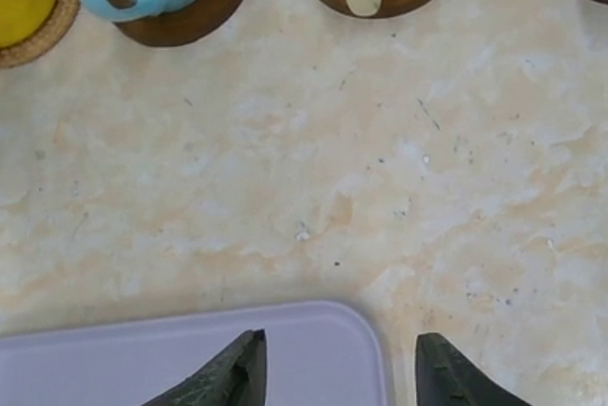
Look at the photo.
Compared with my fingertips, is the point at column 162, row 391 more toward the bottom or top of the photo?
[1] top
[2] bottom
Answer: [2] bottom
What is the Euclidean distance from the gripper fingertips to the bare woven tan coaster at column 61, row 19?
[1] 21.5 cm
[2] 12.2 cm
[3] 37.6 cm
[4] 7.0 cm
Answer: [3] 37.6 cm
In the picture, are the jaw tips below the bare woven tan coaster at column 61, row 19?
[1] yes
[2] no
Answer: [1] yes
